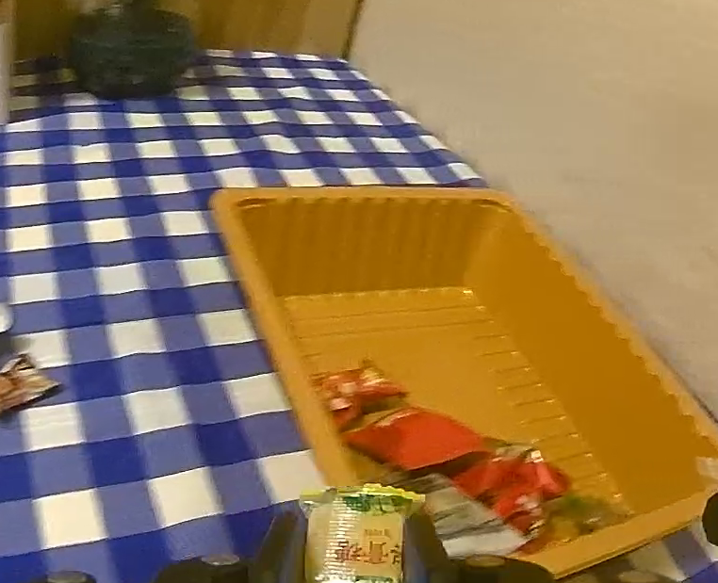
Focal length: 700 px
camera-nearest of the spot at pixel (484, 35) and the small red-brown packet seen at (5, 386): The small red-brown packet seen at (5, 386).
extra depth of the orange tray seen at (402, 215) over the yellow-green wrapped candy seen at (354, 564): 0.317 meters.
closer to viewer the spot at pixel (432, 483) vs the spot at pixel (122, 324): The spot at pixel (432, 483).
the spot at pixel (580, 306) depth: 0.413 meters.
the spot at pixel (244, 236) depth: 0.370 meters.
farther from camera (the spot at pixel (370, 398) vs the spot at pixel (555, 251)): The spot at pixel (555, 251).
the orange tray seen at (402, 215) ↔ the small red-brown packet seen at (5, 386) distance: 0.262 meters.
